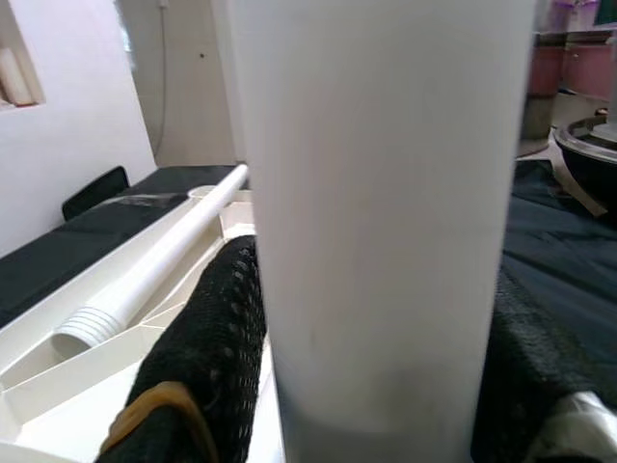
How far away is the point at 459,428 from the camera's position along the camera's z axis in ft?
0.20

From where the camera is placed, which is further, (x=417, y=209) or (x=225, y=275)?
(x=225, y=275)

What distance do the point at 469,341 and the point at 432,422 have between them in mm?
14

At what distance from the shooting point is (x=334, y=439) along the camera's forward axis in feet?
0.20

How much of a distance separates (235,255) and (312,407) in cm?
3.5

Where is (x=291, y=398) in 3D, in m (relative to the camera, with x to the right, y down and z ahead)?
(-0.002, 0.028, 0.062)

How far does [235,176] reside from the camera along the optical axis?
0.61m

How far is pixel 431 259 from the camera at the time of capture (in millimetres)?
53

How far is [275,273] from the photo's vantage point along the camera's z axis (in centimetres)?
5.7

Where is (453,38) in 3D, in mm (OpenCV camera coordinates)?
(18, -22, 46)

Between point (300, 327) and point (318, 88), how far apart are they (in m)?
0.03

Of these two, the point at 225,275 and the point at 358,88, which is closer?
the point at 358,88

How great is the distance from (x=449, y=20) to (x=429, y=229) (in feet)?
0.08

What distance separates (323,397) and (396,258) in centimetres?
2.4

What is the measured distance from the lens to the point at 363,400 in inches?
2.24

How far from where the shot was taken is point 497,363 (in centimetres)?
6.0

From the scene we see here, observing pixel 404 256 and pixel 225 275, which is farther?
pixel 225 275

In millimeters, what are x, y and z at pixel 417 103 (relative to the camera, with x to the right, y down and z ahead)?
(14, -15, 48)

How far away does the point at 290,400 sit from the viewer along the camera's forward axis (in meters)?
0.06

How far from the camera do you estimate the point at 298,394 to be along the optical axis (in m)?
0.06
